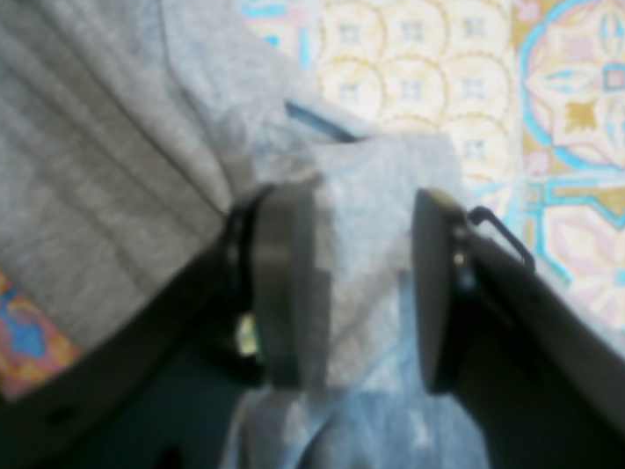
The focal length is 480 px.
Operator: Range to point [30, 428]?
[1] 0.06 m
[2] 0.10 m
[3] 0.19 m
[4] 0.03 m
Robot: [1] 0.06 m
Operator: How far back from the lens is the T-shirt at [12, 106]?
[1] 0.22 m
[2] 0.96 m
[3] 1.98 m
[4] 0.46 m
Robot: [1] 0.22 m
Operator: Which sits further from the lens, point [81, 392] or point [469, 63]?
[1] point [469, 63]
[2] point [81, 392]
Robot: [1] point [469, 63]
Operator: How far off is point [264, 72] from whoever took this picture?
[1] 0.21 m
[2] 0.40 m
[3] 0.12 m
Robot: [1] 0.21 m
Operator: Along the viewing direction, how far away is point [352, 152]?
[1] 0.19 m
[2] 0.13 m
Robot: [1] 0.19 m
Operator: Can you tell if point [284, 150] is more than 0.3 m away from the camera?
[1] No
[2] Yes
Robot: [1] No
Operator: I want to know how far point [90, 157] is from the camera.
[1] 0.99 m
[2] 0.22 m
[3] 0.10 m
[4] 0.46 m
Robot: [2] 0.22 m
